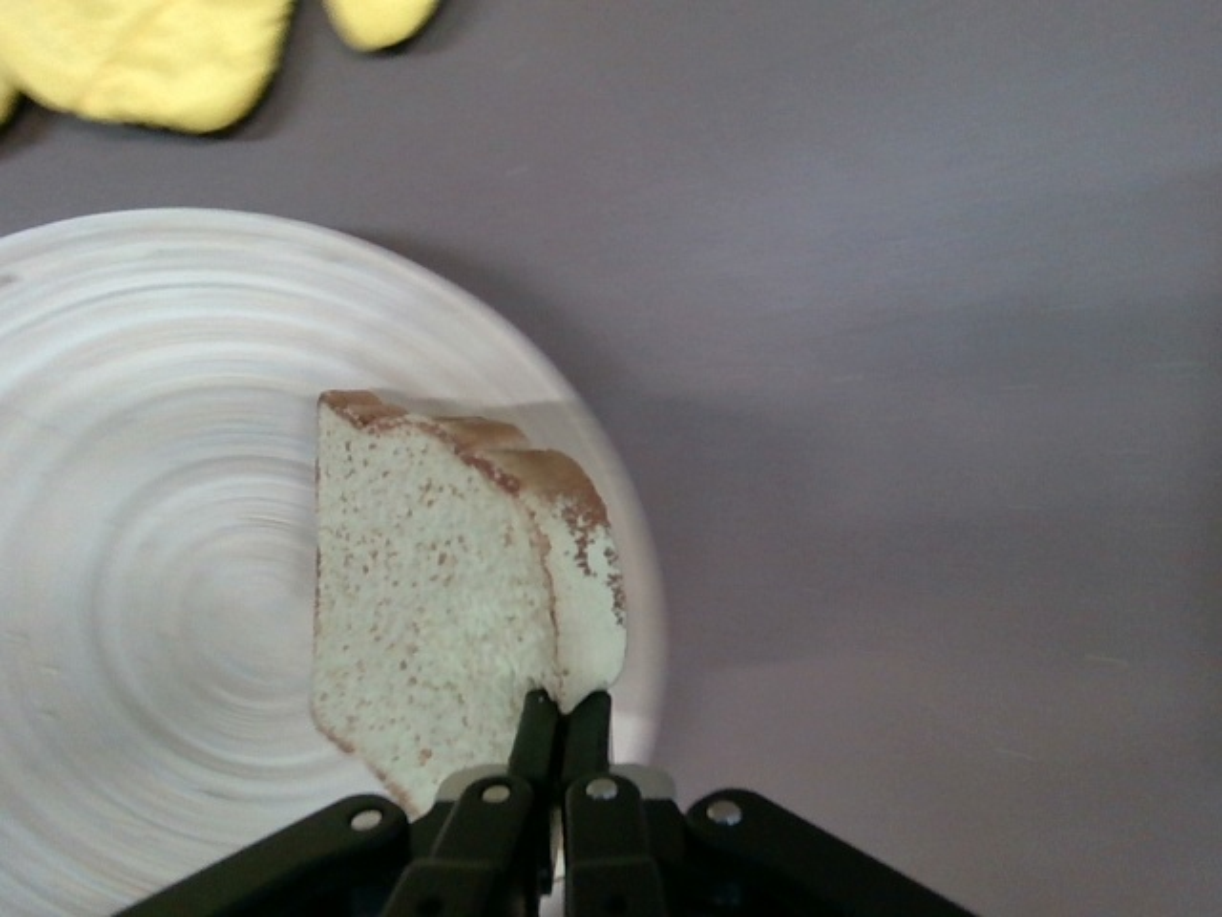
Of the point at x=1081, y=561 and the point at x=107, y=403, the point at x=1081, y=561 is lower.
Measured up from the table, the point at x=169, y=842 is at 0.7 inches.
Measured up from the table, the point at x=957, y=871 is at 0.0 inches.
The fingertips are 5.4 inches off the table.
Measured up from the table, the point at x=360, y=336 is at 1.4 inches.
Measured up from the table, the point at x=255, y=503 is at 0.7 inches.
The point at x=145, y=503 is 0.7 inches above the table.
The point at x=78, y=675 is 0.7 inches above the table.
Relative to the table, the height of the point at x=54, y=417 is 1.1 inches.
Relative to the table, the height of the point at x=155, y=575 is 0.6 inches.
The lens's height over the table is 11.3 inches.
